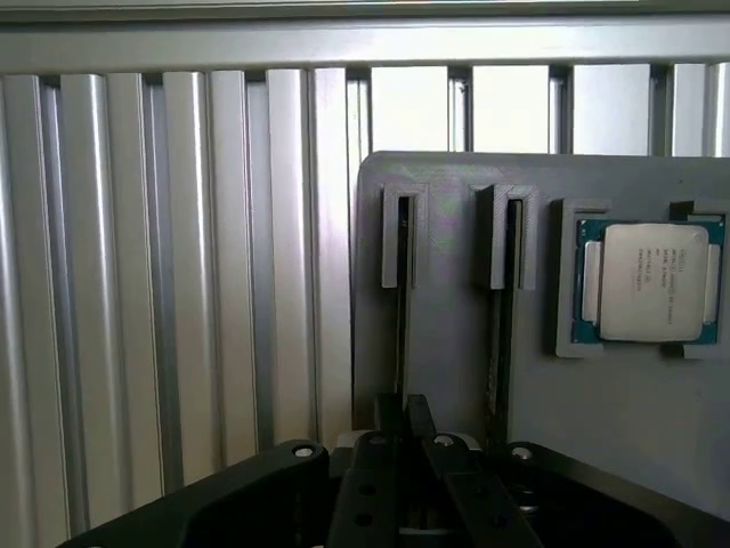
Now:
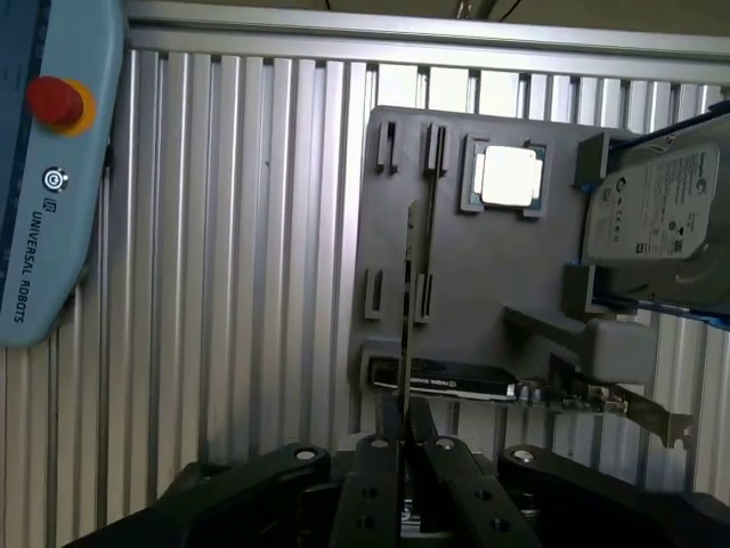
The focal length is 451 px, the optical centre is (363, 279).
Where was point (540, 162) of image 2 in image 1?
[715, 250]
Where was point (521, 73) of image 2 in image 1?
[655, 64]
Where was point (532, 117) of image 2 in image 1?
[680, 147]
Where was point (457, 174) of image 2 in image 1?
[545, 279]
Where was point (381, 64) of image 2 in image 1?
[375, 67]
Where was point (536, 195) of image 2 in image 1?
[710, 319]
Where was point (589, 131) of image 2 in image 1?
out of view
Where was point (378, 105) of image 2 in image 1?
[374, 148]
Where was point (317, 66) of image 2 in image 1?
[249, 80]
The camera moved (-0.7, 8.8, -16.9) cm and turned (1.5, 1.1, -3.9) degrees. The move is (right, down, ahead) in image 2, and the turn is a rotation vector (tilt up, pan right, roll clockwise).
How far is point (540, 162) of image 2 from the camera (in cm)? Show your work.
Same point in image 1: (715, 250)
Lens distortion: small
Without the rotation = (715, 250) rotated by (-1.5, -1.1, 3.9) degrees = (702, 286)
Parallax in x = 702 - 540 = 162 px
Pixels from centre = 702 - 363 = 339 px
Depth = (focal length * move right - pixels from centre * move ahead) / parallax = (451 * (-0.7) - 339 * (-16.9)) / 162 = (-315.7 - (-5729.1)) / 162 = 5413.4 / 162 = 33.4 cm
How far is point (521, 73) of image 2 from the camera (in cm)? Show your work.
Same point in image 1: (655, 64)
Lens distortion: small
Without the rotation = (655, 64) rotated by (-1.5, -1.1, 3.9) degrees = (653, 100)
Parallax in x = 653 - 521 = 132 px
Pixels from centre = 653 - 363 = 290 px
Depth = (focal length * move right - pixels from centre * move ahead) / parallax = (451 * (-0.7) - 290 * (-16.9)) / 132 = (-315.7 - (-4901)) / 132 = 4585.3 / 132 = 34.7 cm
